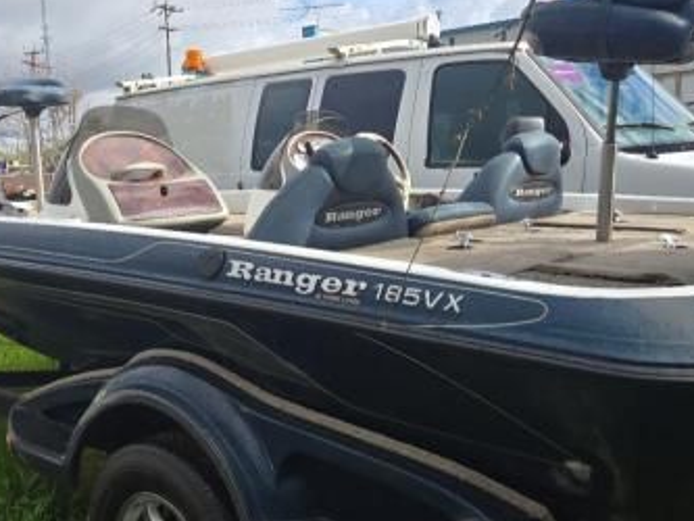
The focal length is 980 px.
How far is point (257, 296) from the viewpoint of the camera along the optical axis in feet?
8.75

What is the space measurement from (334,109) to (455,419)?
4.54 m

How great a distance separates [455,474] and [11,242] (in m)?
2.02

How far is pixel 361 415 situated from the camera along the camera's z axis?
2.66m

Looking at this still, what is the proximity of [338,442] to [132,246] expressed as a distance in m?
1.00

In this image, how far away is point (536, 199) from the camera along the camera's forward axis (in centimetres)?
444

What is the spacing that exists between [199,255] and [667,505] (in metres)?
1.44

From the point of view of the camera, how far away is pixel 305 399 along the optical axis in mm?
2763

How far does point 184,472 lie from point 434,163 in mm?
3752

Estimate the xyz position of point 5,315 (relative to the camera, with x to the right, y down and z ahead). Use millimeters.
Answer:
(-1462, 235, 4114)

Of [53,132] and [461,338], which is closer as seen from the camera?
[461,338]

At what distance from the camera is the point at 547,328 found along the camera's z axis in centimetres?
213

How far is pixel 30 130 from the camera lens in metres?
5.22

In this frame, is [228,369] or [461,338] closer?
[461,338]

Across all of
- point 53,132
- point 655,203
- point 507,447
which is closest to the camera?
point 507,447

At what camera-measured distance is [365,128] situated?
659cm

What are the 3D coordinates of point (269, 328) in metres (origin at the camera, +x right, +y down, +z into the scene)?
(-0.21, 0.19, 2.67)

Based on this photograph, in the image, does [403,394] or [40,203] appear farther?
[40,203]

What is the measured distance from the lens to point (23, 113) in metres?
5.20

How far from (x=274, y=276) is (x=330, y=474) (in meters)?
0.56

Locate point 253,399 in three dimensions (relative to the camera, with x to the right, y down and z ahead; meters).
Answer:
(-0.27, 0.39, 2.76)

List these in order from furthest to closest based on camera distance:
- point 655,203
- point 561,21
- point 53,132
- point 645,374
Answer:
point 53,132, point 655,203, point 561,21, point 645,374

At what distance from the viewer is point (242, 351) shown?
9.28 ft
